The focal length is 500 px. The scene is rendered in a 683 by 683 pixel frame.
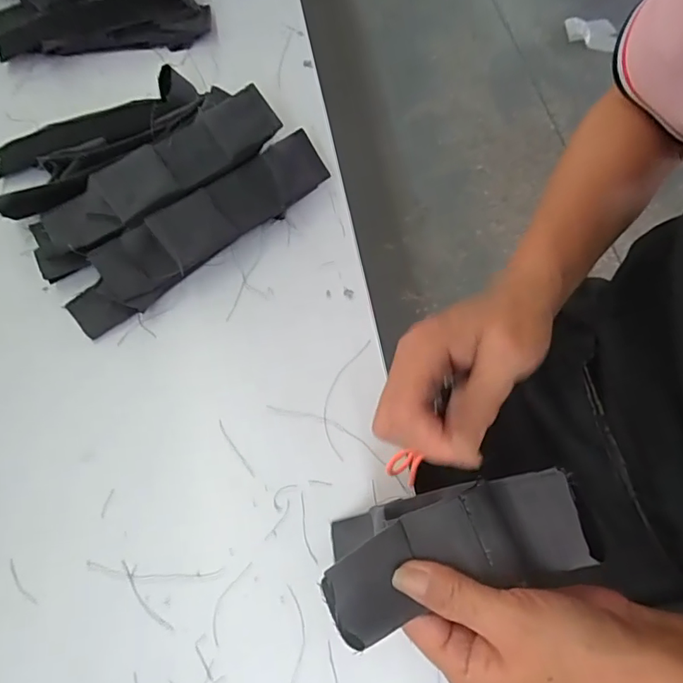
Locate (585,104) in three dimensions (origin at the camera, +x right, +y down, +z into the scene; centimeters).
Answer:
(76.8, -74.5, 156.7)

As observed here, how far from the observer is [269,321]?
409 millimetres

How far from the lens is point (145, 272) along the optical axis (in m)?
0.40

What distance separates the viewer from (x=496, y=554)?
0.738 feet

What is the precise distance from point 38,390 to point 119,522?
12.5 centimetres

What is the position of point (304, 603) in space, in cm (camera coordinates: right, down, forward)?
(-2.4, 17.3, 32.2)

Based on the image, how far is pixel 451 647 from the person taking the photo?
21.6cm

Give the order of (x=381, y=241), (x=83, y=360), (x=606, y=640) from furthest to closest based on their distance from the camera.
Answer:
(x=381, y=241) > (x=83, y=360) > (x=606, y=640)

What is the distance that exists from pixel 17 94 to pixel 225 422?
43.0 centimetres

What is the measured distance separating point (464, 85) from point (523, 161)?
0.38 metres

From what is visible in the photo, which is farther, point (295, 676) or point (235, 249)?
point (235, 249)

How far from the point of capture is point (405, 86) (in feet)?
4.93

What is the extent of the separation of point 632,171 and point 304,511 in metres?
0.31

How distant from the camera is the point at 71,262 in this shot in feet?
1.34

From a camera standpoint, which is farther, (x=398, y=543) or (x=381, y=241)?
(x=381, y=241)

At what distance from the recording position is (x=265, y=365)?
0.39 m

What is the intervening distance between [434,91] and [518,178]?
0.40 metres

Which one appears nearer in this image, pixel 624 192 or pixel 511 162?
pixel 624 192

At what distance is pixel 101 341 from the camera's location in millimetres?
399

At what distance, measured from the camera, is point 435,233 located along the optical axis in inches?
55.12

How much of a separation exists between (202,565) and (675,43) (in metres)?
0.42

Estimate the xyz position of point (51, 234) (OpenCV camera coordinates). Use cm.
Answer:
(-22.7, -8.3, 40.5)

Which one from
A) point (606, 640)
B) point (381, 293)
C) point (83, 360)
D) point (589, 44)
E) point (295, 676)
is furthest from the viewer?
point (589, 44)
